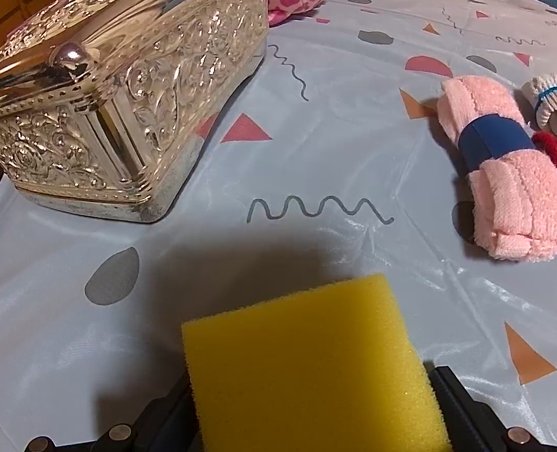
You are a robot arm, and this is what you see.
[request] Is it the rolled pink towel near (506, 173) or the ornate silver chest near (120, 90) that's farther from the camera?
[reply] Between the rolled pink towel near (506, 173) and the ornate silver chest near (120, 90), the object deeper in the scene is the rolled pink towel.
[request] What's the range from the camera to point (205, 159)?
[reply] The estimated depth of point (205, 159) from the camera is 164 mm.
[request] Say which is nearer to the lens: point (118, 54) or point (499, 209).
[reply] Looking at point (118, 54) and point (499, 209), what sits nearer the lens is point (118, 54).
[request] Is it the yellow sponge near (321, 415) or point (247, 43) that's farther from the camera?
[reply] Of the yellow sponge near (321, 415) and point (247, 43), the more distant from the viewpoint is point (247, 43).
